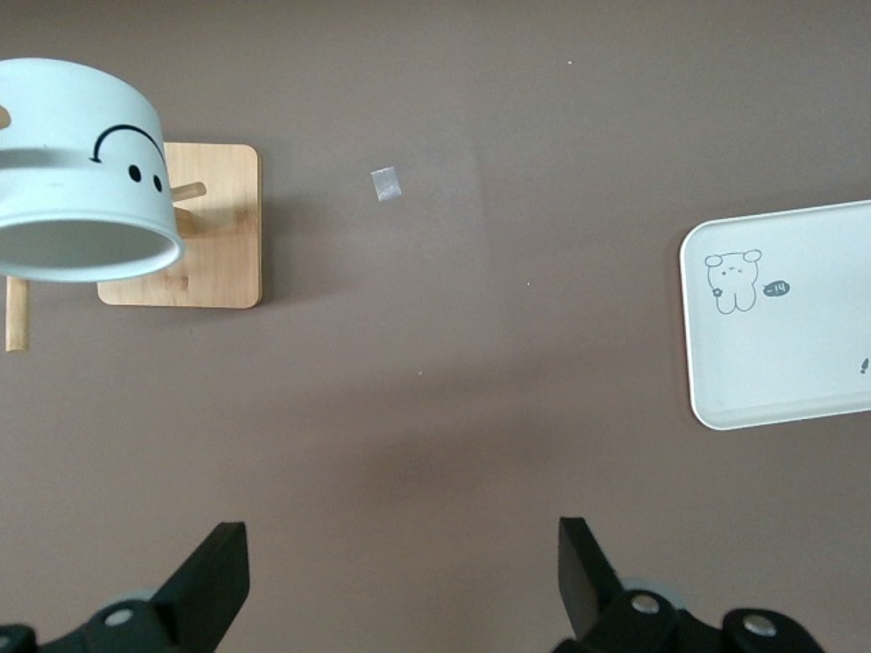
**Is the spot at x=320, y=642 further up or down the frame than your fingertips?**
The spot at x=320, y=642 is further down in the frame.

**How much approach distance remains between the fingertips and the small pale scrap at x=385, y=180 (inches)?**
14.9in.

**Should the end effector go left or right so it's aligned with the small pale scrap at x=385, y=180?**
Left, I think.

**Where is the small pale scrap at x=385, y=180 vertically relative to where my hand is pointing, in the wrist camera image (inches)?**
7.1in up in the tool frame.

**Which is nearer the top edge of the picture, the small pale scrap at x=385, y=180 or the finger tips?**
The small pale scrap at x=385, y=180 is nearer the top of the picture than the finger tips.

